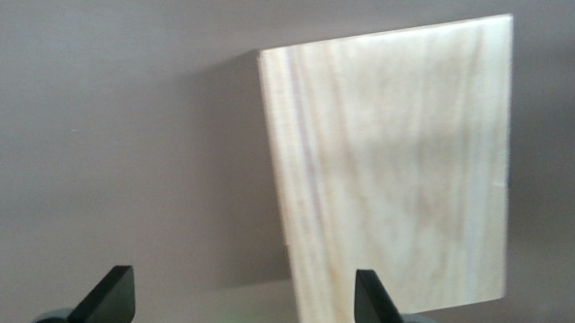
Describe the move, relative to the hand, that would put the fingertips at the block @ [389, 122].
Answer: 13.9 cm to the right, 6.9 cm up, 24.4 cm forward
